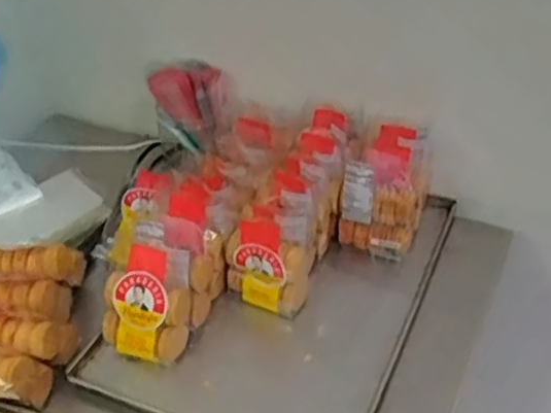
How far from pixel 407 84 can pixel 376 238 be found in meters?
0.183

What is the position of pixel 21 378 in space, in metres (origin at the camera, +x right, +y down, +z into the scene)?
(-0.244, 0.165, 0.666)

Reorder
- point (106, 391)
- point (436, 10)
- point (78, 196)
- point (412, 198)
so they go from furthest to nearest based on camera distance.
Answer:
point (78, 196) → point (412, 198) → point (106, 391) → point (436, 10)

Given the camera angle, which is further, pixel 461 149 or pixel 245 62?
pixel 245 62

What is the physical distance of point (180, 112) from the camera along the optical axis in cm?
90.5

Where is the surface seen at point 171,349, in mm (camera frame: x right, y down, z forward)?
(-112, 154, 749)

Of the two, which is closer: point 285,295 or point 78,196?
point 285,295

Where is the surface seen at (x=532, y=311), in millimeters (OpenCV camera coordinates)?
(337, 137, 911)

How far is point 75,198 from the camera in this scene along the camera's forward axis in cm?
92.1

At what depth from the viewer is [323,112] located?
0.878 m

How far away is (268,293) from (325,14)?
32.8 cm

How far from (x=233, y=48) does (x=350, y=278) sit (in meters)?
0.368

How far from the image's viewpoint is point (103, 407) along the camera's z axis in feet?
2.367

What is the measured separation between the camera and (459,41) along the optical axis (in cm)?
66.0

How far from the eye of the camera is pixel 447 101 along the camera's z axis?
76.4 centimetres

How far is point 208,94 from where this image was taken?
2.967 ft

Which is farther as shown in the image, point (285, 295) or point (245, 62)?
point (245, 62)

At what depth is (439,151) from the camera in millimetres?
852

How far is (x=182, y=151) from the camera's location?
3.174ft

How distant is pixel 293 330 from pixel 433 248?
0.211 m

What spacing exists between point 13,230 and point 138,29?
352 millimetres

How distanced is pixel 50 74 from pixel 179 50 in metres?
0.230

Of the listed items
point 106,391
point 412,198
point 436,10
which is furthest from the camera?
point 412,198
